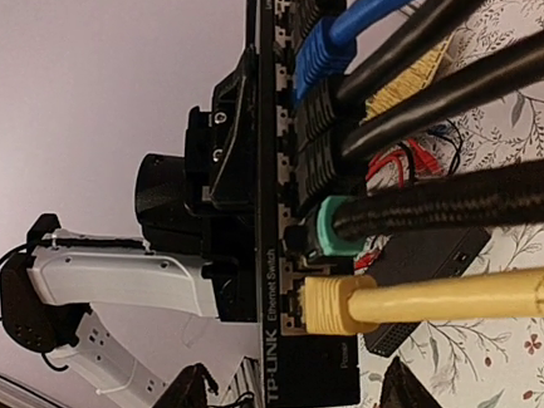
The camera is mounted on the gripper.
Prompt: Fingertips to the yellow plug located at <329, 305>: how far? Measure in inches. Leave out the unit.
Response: 1.2

